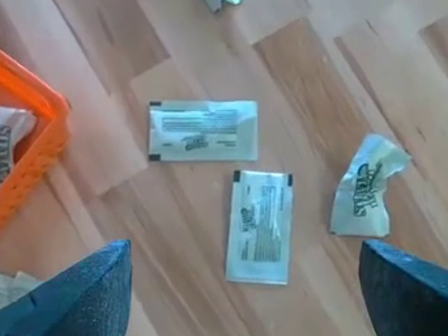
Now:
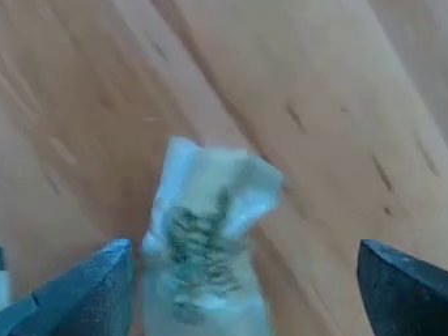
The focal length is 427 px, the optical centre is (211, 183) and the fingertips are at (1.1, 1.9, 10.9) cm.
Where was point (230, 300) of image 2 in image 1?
[375, 210]
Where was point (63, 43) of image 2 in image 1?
[324, 98]
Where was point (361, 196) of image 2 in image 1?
out of view
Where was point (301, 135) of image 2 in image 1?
[423, 140]
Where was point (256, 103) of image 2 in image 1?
[403, 126]
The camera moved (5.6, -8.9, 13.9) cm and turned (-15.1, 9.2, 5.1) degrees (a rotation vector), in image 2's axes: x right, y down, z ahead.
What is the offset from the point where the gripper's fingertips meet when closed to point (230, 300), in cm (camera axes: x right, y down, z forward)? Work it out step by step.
In image 1: (375, 210)
Lens distortion: small
With the camera's turn undone = (375, 210) rotated by (15.1, -9.2, -5.1) degrees = (299, 86)
Disparity in y = 86 - 300 = -214 px
Pixels from centre = 86 - 183 = -97 px
Depth = (focal length * move down - pixels from centre * move ahead) / disparity = (427 * (-8.9) - (-97) * 13.9) / (-214) = (-3800.3 - (-1348.3)) / (-214) = -2452 / (-214) = 11.5 cm
Right of the camera = (x - centre x) * depth / focal length = (230 - 211) * 11.5 / 427 = 0.5 cm
Down from the camera = (y - centre y) * depth / focal length = (300 - 183) * 11.5 / 427 = 3.2 cm
Offset = (right, down, depth) - fingertips = (0.5, 3.2, 11.5) - (1.1, 1.9, 10.9) = (-0.6, 1.3, 0.6) cm
Would the fingertips close on that exact spot? maybe
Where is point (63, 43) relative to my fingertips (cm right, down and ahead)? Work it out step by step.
In image 1: (324, 98)
Lens distortion: small
With the camera's turn undone = (324, 98) rotated by (15.1, -9.2, -5.1) degrees = (246, -32)
Disparity in x = 246 - 63 = 183 px
Pixels from centre = 246 - 211 = 35 px
Depth = (focal length * move right - pixels from centre * move ahead) / disparity = (427 * 5.6 - 35 * 13.9) / 183 = (2391.2 - 486.5) / 183 = 1904.7 / 183 = 10.4 cm
Right of the camera = (x - centre x) * depth / focal length = (63 - 211) * 10.4 / 427 = -3.6 cm
Down from the camera = (y - centre y) * depth / focal length = (43 - 183) * 10.4 / 427 = -3.4 cm
Offset = (right, down, depth) - fingertips = (-3.6, -3.4, 10.4) - (1.1, 1.9, 10.9) = (-4.7, -5.3, -0.5) cm
Would the fingertips close on that exact spot? no
